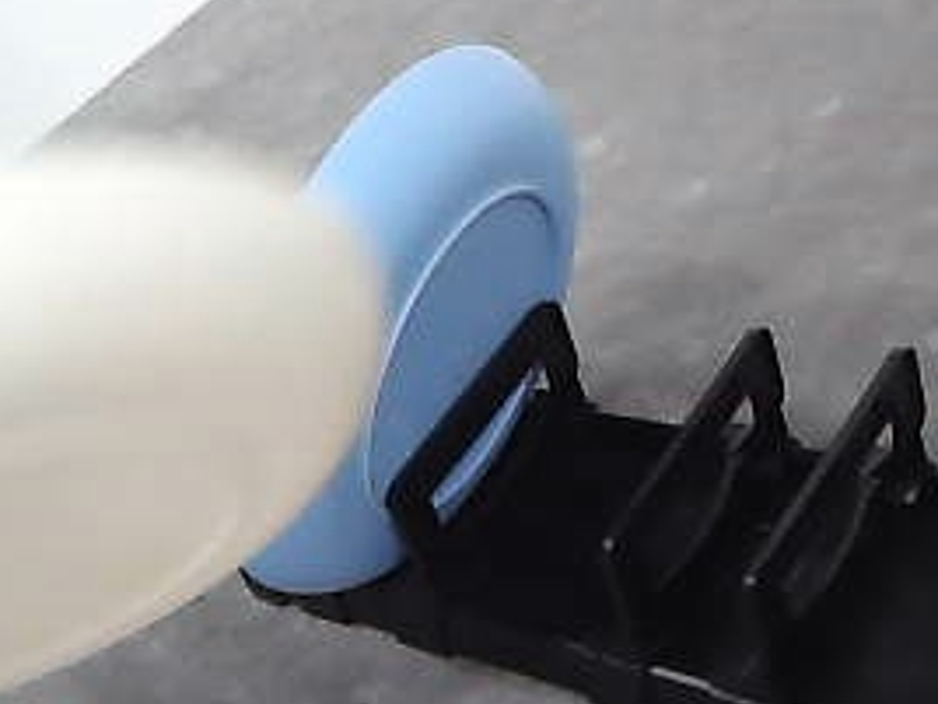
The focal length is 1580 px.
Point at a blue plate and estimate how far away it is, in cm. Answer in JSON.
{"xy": [453, 176], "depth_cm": 48.2}
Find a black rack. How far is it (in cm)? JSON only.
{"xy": [848, 607], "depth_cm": 50.3}
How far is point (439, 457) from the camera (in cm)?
53.7
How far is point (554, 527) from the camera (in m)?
0.57
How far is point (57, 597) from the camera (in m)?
0.35
